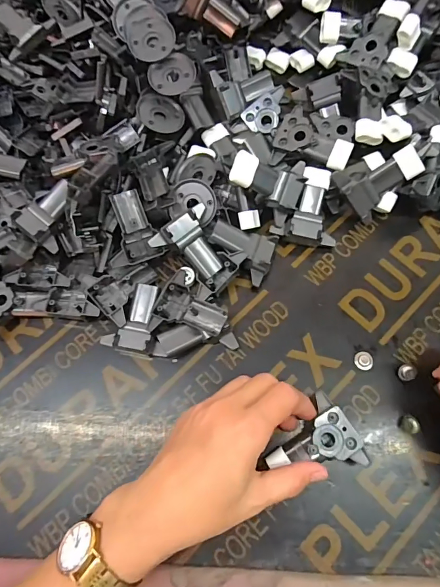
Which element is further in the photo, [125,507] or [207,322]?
[207,322]

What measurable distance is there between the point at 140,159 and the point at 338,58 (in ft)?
0.703

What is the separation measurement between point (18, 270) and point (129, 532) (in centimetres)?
22.7

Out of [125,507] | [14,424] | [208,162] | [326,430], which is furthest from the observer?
[208,162]

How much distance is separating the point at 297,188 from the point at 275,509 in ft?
0.830

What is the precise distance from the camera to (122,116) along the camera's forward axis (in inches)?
14.37

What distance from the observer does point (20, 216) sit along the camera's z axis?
328 mm

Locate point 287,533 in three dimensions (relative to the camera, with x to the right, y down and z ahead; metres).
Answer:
(0.049, 0.172, 0.277)

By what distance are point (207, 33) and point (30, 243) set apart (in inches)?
10.52

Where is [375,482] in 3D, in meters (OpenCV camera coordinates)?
(0.115, 0.140, 0.286)

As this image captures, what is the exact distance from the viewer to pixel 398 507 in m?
0.280

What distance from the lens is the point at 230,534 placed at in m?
0.279

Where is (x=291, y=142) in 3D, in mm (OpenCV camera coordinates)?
(63, -133, 340)

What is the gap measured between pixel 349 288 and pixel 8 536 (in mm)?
327

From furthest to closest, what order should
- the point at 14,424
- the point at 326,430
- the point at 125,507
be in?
the point at 14,424
the point at 326,430
the point at 125,507

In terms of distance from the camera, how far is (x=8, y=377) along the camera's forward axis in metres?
0.324

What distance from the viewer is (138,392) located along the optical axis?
1.036 feet

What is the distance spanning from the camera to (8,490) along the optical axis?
29.3cm

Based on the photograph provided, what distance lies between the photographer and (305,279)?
0.342 m

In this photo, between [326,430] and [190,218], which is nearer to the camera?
[326,430]

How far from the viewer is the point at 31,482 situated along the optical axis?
29.5 centimetres

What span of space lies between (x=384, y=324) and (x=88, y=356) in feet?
0.824
